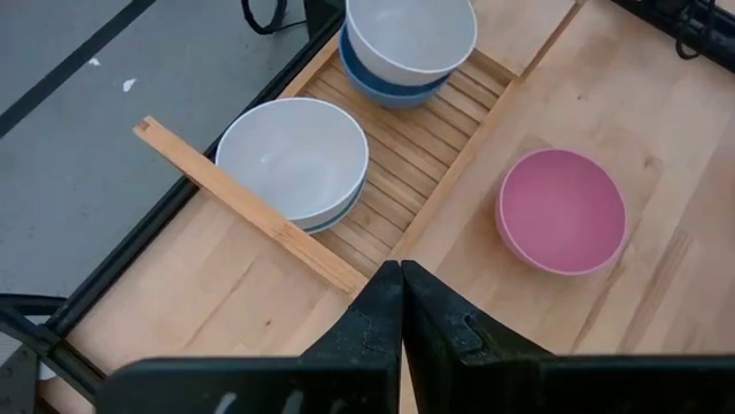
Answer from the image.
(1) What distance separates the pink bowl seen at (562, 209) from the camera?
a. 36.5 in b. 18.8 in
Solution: b
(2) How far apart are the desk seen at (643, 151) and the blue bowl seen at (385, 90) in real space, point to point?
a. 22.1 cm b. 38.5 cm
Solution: b
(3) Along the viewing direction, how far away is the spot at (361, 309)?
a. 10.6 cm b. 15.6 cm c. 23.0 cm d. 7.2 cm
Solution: d
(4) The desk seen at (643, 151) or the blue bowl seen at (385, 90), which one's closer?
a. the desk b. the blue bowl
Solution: b
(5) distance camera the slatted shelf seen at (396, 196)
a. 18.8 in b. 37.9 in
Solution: a
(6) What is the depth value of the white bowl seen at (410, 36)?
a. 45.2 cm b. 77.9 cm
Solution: a
